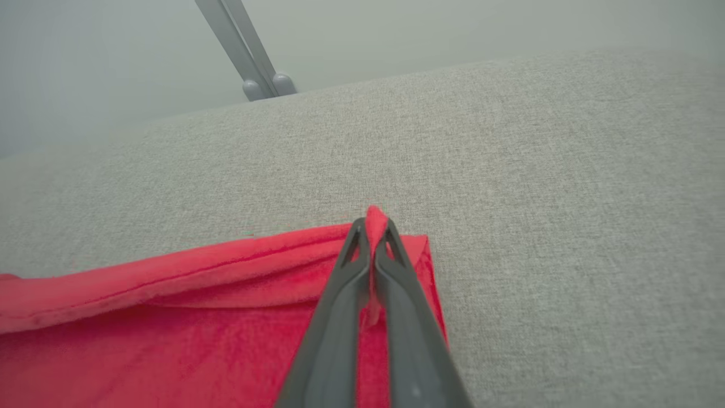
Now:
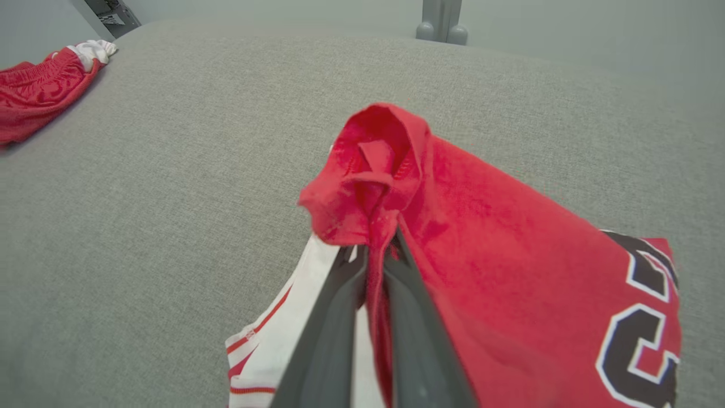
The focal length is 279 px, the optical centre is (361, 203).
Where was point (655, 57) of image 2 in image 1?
[454, 42]
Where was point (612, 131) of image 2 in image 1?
[322, 157]
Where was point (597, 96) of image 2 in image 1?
[319, 121]
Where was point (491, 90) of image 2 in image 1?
[212, 153]
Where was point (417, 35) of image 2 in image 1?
[245, 93]
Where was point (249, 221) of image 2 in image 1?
out of view
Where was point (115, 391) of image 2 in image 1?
out of view
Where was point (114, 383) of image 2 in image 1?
out of view
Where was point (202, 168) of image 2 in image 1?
out of view
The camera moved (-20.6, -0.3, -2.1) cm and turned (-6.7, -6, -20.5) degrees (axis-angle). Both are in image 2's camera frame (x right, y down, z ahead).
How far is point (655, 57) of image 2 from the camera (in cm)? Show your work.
Match in image 1: (454, 42)
Lens distortion: too large to triangulate
Depth ≈ 47.5 cm
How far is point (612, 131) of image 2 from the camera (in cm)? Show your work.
Match in image 1: (322, 157)
Lens distortion: too large to triangulate
Depth ≈ 23.4 cm
